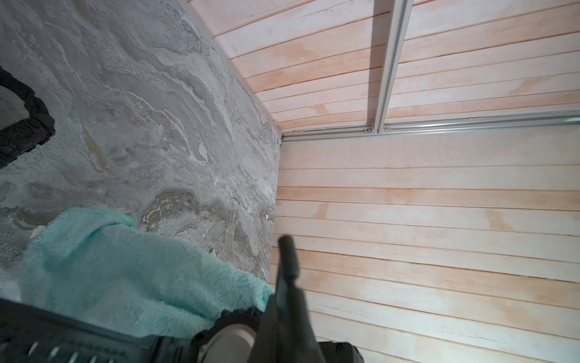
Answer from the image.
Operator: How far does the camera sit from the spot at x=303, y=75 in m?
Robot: The depth is 0.554m.
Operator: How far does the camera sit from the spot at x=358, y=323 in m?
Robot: The depth is 0.686m.
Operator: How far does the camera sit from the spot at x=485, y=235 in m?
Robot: The depth is 0.621m.
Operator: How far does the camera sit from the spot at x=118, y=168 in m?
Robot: The depth is 0.265m.
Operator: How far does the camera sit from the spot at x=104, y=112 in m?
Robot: The depth is 0.249m.
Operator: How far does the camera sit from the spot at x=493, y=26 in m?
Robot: The depth is 0.401m.
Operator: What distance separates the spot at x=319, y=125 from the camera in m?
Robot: Maybe 0.796m.
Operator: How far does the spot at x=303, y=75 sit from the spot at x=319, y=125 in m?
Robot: My estimate is 0.263m.
